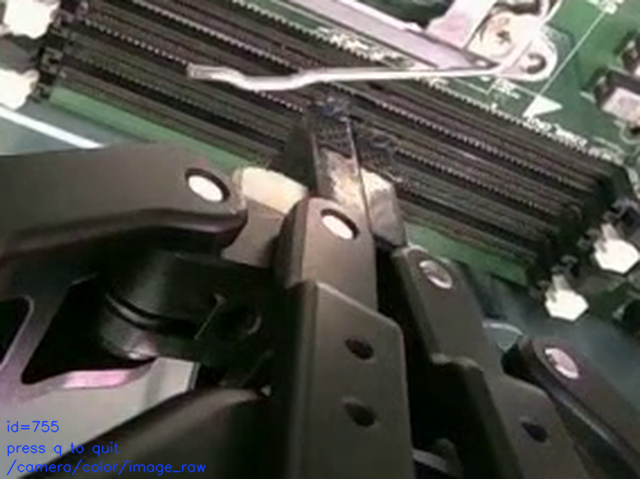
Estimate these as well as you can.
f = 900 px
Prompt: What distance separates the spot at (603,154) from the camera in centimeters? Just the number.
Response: 22.0

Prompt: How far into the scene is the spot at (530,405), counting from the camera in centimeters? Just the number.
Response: 9.9

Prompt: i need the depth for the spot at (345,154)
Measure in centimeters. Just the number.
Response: 14.7

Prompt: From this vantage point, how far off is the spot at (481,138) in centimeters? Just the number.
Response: 21.7

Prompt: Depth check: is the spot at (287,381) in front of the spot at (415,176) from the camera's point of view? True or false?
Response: true

